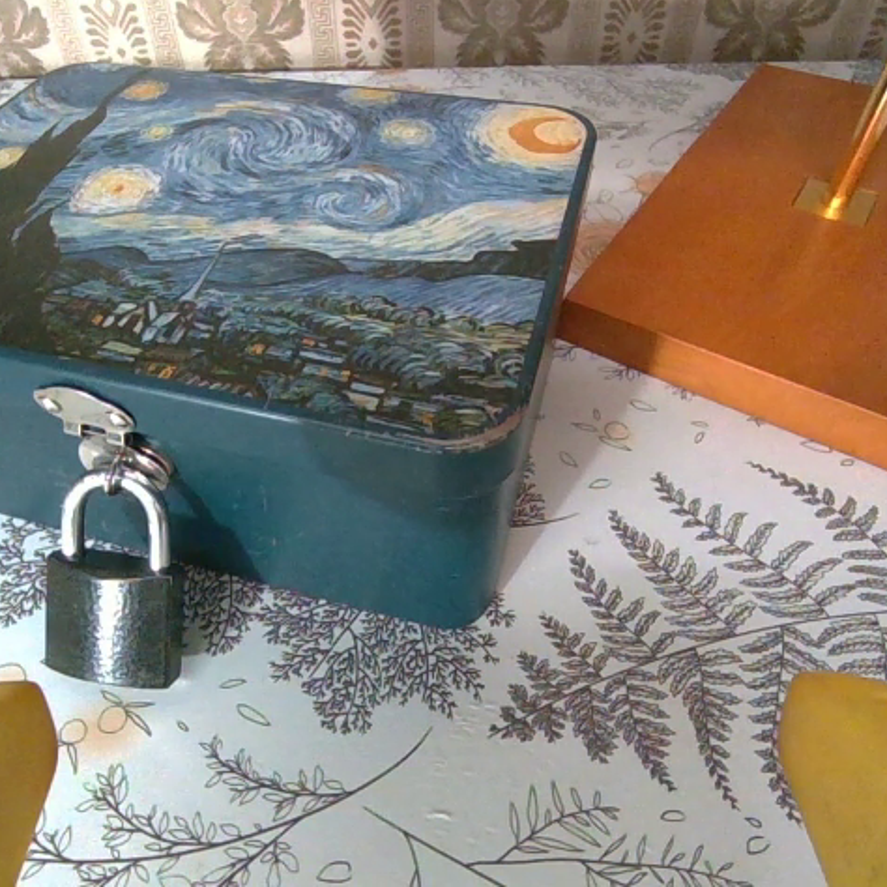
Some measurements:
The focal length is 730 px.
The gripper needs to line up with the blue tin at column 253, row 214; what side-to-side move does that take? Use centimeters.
3.7 to the left
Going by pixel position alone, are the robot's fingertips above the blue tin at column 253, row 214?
no
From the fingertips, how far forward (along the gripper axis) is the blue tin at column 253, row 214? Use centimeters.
11.0
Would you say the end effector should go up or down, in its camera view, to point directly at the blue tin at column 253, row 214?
up
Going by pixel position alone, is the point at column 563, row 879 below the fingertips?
yes
